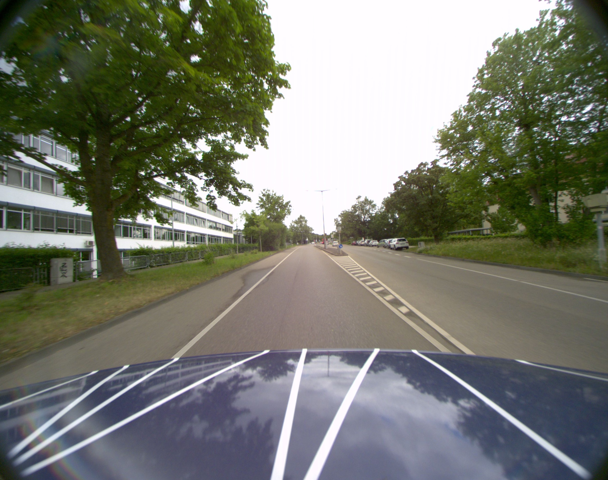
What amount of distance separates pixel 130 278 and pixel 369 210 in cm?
6787

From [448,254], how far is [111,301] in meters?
19.4

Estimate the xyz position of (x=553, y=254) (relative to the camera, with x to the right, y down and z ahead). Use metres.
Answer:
(12.27, 0.61, 10.53)

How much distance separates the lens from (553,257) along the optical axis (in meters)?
9.44

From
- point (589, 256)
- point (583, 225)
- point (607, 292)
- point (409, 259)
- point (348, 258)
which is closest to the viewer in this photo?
point (607, 292)

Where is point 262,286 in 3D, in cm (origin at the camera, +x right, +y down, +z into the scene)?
(-166, 169, 831)

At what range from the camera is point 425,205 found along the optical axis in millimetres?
24108

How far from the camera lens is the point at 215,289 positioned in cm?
811

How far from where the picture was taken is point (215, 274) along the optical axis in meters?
9.82

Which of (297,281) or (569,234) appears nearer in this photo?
(297,281)

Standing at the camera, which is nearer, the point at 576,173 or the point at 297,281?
the point at 297,281

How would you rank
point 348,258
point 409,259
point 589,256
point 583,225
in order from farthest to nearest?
1. point 348,258
2. point 409,259
3. point 583,225
4. point 589,256

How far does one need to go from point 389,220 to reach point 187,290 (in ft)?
200

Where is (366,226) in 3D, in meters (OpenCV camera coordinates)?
(19.50, -4.94, 67.76)

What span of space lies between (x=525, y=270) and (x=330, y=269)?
9.07 metres

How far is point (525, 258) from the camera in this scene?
34.1ft

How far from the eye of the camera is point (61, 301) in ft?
18.5

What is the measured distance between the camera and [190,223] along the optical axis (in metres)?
51.4

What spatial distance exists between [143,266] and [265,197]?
105ft

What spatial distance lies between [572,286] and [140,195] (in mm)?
17031

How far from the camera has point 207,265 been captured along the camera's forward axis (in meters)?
13.0

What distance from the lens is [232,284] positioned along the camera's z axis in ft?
29.2
